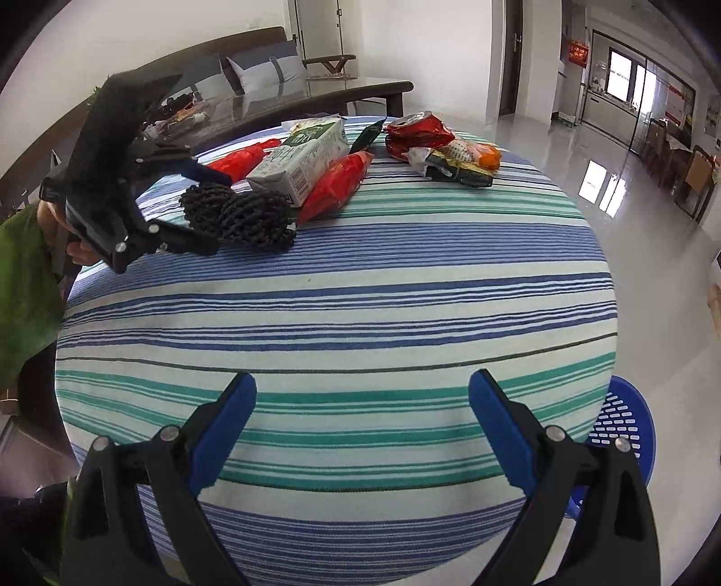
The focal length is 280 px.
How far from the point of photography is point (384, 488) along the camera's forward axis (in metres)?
0.103

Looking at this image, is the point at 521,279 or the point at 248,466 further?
the point at 521,279

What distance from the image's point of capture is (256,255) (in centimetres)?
20.7

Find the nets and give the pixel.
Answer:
[244,212]

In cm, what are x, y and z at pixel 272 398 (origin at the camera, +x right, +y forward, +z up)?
(-4.6, 13.4, -5.0)

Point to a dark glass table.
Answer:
[316, 95]

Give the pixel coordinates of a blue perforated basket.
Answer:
(622, 428)

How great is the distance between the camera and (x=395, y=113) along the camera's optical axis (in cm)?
78.7

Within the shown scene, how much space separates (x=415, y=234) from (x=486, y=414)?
152 mm

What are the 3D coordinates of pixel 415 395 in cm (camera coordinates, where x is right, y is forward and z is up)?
(2.8, 13.1, -4.6)

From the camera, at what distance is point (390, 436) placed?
0.390ft

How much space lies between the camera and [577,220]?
22.5 centimetres

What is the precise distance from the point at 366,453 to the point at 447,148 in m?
0.319

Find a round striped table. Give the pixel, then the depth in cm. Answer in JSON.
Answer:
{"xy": [361, 289], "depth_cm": 17.8}

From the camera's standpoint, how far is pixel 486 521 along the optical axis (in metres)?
0.087

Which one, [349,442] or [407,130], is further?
[407,130]

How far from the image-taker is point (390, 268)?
0.617 ft

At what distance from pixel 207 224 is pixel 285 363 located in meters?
0.150

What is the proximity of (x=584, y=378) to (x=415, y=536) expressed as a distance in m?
0.131

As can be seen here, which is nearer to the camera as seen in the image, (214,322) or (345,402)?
(345,402)

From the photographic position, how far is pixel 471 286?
174 mm
